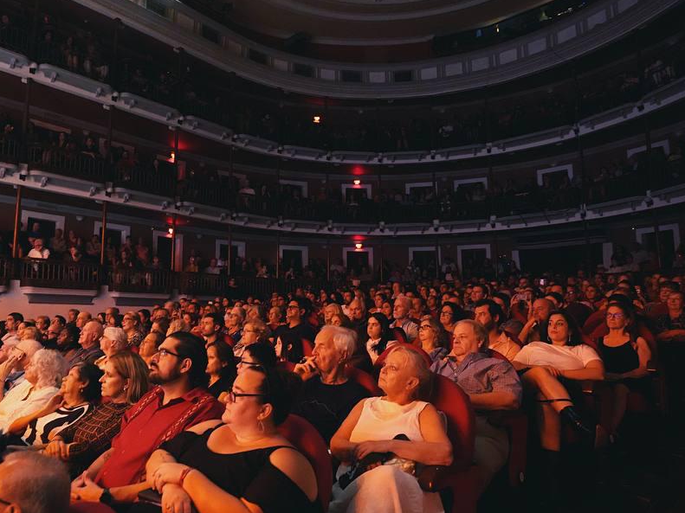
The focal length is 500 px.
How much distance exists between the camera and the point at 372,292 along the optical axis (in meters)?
11.7

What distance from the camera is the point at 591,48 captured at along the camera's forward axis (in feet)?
57.3

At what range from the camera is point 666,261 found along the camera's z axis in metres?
16.8

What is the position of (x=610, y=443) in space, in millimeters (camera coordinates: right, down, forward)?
(2060, 1472, 4377)

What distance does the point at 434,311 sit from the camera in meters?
7.94

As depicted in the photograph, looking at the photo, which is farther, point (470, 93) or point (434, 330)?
point (470, 93)

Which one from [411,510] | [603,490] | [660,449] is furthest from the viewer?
[660,449]

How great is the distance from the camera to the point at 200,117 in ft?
48.8

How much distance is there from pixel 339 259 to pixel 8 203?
1230 cm

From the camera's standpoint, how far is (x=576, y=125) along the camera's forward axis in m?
17.1

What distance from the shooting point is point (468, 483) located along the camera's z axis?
262cm

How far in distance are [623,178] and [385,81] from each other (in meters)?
9.39

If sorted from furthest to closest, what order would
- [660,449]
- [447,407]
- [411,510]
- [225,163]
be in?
[225,163] > [660,449] > [447,407] > [411,510]

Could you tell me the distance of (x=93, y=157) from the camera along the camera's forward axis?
12.3m

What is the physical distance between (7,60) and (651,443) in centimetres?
1328

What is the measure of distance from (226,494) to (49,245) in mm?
13309

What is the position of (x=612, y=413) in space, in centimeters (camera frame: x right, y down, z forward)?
(209, 124, 440)

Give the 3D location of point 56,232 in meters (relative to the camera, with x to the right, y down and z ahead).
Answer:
(-7.86, -0.67, 12.81)

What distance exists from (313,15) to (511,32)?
24.2ft

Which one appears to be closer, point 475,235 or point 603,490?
point 603,490

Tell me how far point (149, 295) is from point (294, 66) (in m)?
11.4

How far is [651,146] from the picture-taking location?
17.5m

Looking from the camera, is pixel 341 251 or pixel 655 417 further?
pixel 341 251
